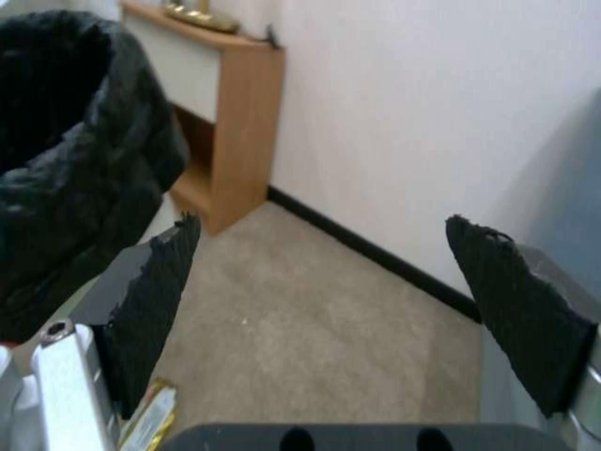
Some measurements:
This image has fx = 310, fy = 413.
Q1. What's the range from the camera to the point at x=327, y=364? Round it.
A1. 72 centimeters

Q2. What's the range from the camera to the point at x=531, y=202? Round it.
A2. 82 centimeters

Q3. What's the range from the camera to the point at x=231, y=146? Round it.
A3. 92 centimeters

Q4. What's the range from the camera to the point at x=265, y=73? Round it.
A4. 96 centimeters

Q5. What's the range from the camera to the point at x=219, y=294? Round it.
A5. 81 centimeters

